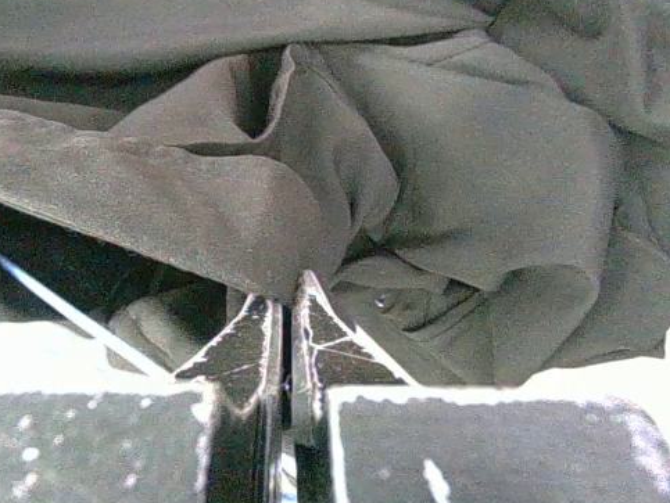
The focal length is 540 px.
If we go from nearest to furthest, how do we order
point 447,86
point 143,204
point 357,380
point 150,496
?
point 150,496, point 357,380, point 143,204, point 447,86

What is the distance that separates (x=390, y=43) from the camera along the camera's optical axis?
301 mm

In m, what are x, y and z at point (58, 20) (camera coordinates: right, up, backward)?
(-0.138, 0.116, -0.256)

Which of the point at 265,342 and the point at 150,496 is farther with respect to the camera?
the point at 265,342

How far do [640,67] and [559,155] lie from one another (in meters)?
0.080

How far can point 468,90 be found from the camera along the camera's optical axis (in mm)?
289

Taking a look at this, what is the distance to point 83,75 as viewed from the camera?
25.5 cm

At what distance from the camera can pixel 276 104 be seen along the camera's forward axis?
251 mm

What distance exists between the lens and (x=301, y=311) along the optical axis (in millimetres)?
111

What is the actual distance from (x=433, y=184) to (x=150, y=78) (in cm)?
16.3

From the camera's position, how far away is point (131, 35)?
0.264 meters

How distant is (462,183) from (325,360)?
23.0 centimetres

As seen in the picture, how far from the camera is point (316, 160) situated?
0.863 feet

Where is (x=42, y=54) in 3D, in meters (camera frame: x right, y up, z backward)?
(-0.141, 0.095, -0.246)

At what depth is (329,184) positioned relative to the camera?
0.267 metres

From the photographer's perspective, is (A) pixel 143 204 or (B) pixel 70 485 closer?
(B) pixel 70 485

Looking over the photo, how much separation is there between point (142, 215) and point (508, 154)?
0.214m
